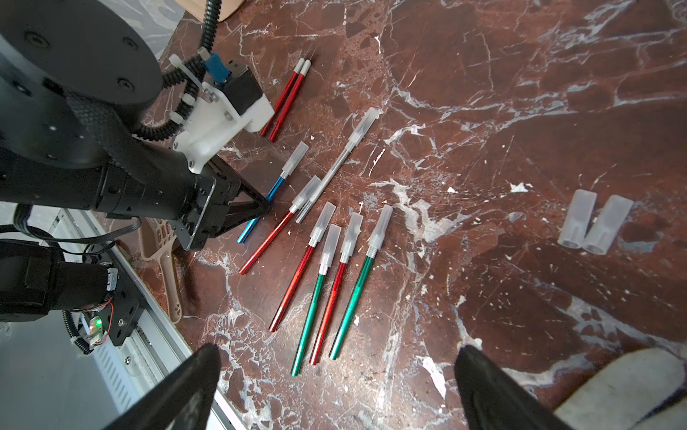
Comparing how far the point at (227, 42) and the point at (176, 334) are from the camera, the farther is the point at (227, 42).
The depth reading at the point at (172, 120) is 7.3 inches.
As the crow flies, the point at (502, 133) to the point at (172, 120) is 10.9 inches.
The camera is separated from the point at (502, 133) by 8.5 inches.
